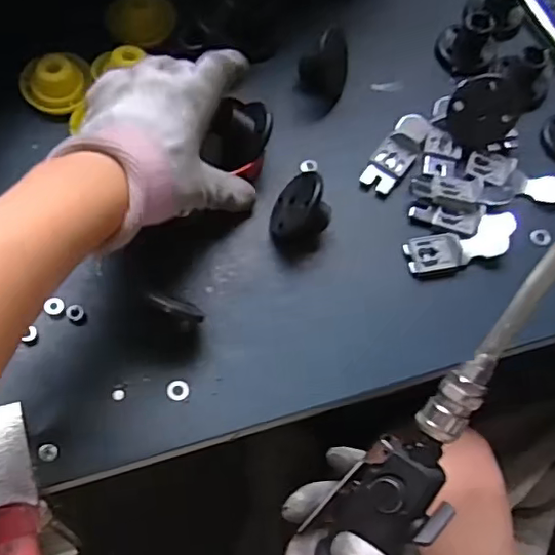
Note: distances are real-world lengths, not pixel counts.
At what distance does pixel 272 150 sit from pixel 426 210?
112mm

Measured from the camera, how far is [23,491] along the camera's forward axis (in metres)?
0.280

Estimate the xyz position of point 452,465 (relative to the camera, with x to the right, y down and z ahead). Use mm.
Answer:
(116, 127, 387)

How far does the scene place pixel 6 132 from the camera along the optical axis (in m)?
0.399

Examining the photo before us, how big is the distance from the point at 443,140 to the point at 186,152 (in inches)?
7.78

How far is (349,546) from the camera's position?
0.981ft

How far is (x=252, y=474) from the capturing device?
77.0 cm

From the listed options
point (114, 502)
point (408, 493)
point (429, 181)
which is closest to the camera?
point (408, 493)

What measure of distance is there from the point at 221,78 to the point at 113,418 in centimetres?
20.7

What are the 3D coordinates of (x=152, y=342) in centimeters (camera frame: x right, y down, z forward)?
(-7.6, 3.9, 33.8)

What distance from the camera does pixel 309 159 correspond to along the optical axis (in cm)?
42.2

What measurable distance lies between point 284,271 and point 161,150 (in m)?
0.114

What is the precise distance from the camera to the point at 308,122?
43.7 centimetres

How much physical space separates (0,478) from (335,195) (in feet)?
0.918

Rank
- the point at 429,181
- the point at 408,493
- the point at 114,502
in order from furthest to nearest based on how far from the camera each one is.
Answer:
the point at 114,502 → the point at 429,181 → the point at 408,493

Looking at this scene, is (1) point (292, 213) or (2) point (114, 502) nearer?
(1) point (292, 213)

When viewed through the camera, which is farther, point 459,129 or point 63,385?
point 459,129

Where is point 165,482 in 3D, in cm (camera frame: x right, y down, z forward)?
(-15.6, 28.7, 75.3)

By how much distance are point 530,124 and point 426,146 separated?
88 mm

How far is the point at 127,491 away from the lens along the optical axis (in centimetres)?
73.7

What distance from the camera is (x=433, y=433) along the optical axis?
31.1 cm

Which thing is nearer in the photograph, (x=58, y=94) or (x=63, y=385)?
(x=63, y=385)

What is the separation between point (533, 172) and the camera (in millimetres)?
443
